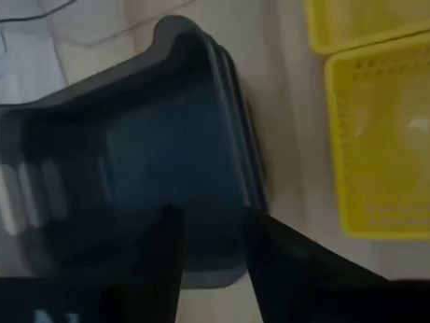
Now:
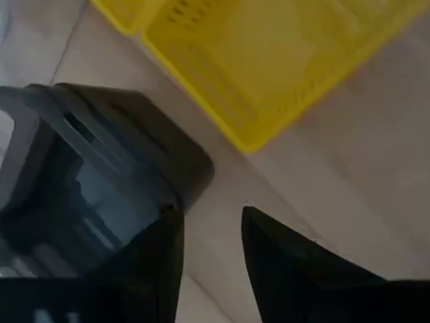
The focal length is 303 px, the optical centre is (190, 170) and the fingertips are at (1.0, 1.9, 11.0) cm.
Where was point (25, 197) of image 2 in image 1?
[76, 109]
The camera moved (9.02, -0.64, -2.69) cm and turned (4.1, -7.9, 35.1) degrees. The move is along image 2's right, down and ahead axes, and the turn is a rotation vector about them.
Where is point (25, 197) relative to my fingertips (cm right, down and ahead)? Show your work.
In image 1: (76, 109)
Lens distortion: small
With the camera's turn undone = (76, 109) rotated by (-4.1, 7.9, -35.1) degrees = (112, 193)
Shift in x = 112 - 25 = 87 px
Pixels from centre = 112 - 190 = -78 px
Depth = (focal length * move right - pixels from centre * move ahead) / shift = (303 * 9.02 - (-78) * (-2.69)) / 87 = (2733.06 - 209.82) / 87 = 2523.24 / 87 = 29.0 cm
Right of the camera = (x - centre x) * depth / focal length = (25 - 190) * 29.0 / 303 = -15.8 cm
Down from the camera = (y - centre y) * depth / focal length = (197 - 170) * 29.0 / 303 = 2.6 cm
From the fingertips = (right, down, depth) - fingertips = (-15.8, 2.6, 29.0) - (1.0, 1.9, 11.0) = (-16.8, 0.7, 18.0) cm
Would closing now pinch that exact spot? no
